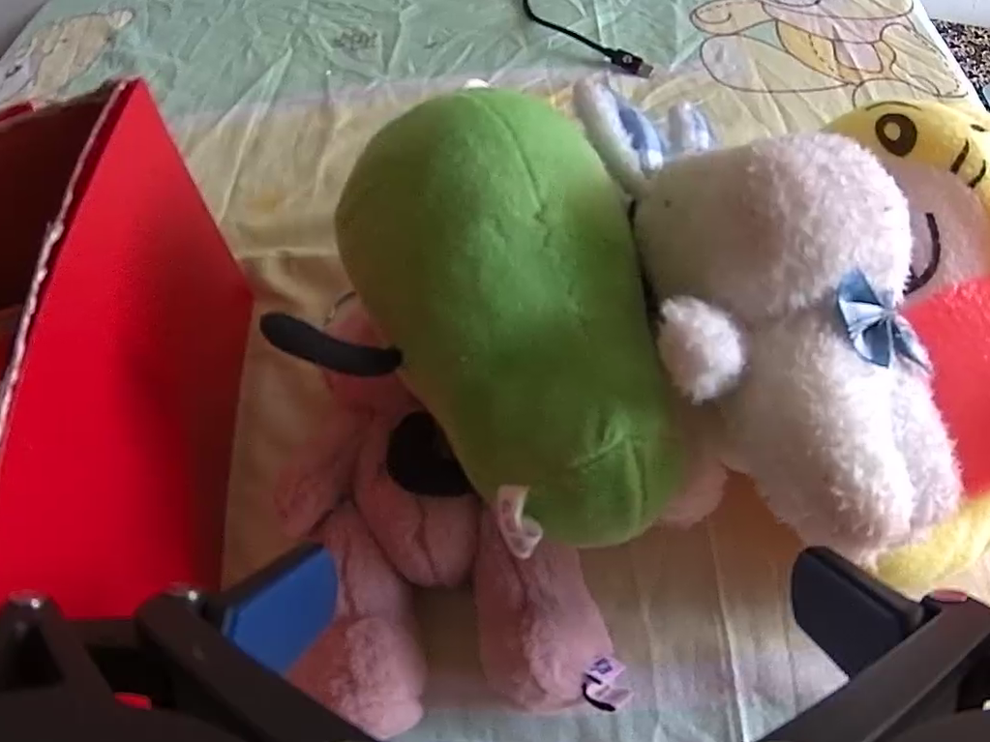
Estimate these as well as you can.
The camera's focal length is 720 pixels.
Question: Do you know how wide the green plush is? A rough figure will do.
Answer: 7cm.

Question: Depth comparison between the blue bow and the pink plush dog at pixel <390, 538>: which is farther?
Answer: The pink plush dog.

Question: Guess how far the green plush is from the lens. A rough figure will do.
Answer: 17cm.

Question: what is distance of the red cardboard box at pixel <67, 211> to the camera
A rough figure will do.
Answer: 16cm.

